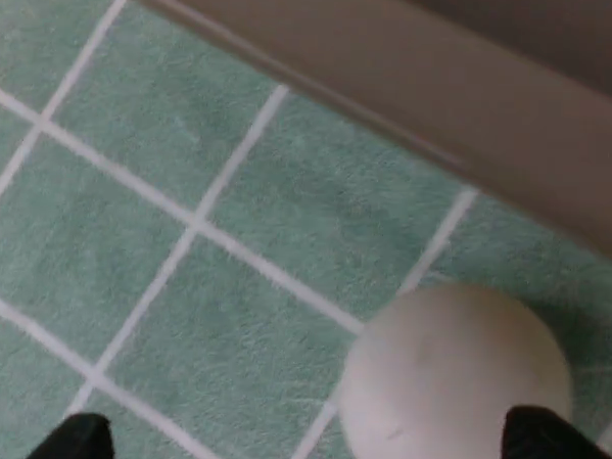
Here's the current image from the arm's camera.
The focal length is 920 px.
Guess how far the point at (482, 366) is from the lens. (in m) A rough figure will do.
I'd say 0.15 m.
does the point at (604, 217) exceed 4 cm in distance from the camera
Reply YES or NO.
YES
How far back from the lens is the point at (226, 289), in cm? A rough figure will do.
20 cm, roughly.
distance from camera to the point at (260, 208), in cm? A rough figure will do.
Estimated at 21 cm.
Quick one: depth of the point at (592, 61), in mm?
Roughly 188 mm.
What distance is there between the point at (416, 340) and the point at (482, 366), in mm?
It's about 14 mm.
